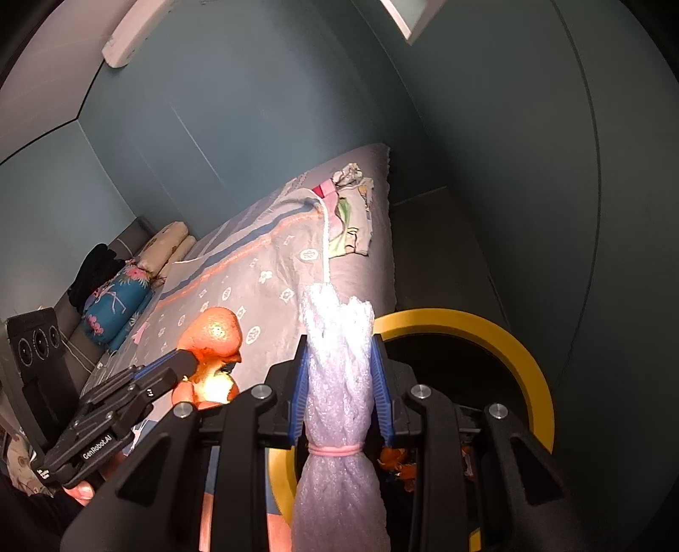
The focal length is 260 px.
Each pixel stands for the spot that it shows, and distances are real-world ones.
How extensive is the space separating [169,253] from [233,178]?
2.646 ft

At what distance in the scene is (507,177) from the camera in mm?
359

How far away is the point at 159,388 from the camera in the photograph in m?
0.120

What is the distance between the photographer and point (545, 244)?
283 mm

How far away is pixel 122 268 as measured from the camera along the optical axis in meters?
1.424

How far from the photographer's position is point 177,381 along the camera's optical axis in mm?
130

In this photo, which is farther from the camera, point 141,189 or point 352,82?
point 141,189

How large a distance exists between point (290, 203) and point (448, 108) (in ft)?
2.086

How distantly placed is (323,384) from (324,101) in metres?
1.659

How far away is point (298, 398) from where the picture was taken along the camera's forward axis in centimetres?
7.9

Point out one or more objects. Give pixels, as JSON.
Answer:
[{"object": "pink rubber band", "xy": [337, 449]}, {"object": "white foam fruit net", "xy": [339, 381]}]

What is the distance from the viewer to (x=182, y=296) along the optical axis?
100.4 centimetres

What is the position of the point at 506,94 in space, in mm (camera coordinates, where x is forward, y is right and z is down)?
(210, 199, -219)

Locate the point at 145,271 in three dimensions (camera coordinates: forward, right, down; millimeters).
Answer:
(1562, -1472, -29)

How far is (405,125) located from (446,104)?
0.922 metres

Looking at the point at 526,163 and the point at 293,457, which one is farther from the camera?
the point at 526,163

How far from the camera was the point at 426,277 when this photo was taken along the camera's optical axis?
1.095m

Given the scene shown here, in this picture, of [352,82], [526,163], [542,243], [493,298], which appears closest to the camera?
[526,163]
